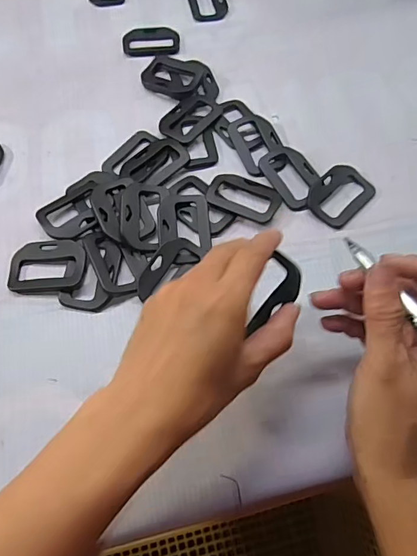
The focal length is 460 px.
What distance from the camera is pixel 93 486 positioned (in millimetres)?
212

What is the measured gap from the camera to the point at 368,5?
505mm

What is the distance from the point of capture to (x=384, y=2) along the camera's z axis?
51.1 cm

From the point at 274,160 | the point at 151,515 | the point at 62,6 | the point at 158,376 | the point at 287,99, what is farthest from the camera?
the point at 62,6

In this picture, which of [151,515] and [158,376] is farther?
[151,515]

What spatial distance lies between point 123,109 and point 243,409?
30.6cm

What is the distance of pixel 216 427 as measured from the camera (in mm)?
309

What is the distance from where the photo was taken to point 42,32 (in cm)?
49.1

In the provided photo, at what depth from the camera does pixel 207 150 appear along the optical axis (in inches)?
16.45

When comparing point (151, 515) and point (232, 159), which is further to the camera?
point (232, 159)

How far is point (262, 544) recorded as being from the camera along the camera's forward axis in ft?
1.320

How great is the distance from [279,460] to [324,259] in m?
0.156

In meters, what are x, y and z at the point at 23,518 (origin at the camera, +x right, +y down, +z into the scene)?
(-0.082, 0.107, 0.207)

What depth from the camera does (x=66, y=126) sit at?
43.3 cm

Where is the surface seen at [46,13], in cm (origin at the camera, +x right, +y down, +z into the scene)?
(-18.4, -30.0, 50.6)

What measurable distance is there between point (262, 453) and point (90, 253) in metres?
0.191

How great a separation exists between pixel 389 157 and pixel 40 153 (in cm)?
32.0

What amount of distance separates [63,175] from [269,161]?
18.5 centimetres

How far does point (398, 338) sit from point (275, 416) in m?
0.105

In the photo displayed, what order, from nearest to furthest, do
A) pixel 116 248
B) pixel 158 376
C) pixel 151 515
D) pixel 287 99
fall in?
pixel 158 376 → pixel 151 515 → pixel 116 248 → pixel 287 99

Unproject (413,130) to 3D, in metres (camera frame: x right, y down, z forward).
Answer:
(0.192, -0.138, 0.429)

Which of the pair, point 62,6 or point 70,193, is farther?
point 62,6

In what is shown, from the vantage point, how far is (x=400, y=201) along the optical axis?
1.296ft
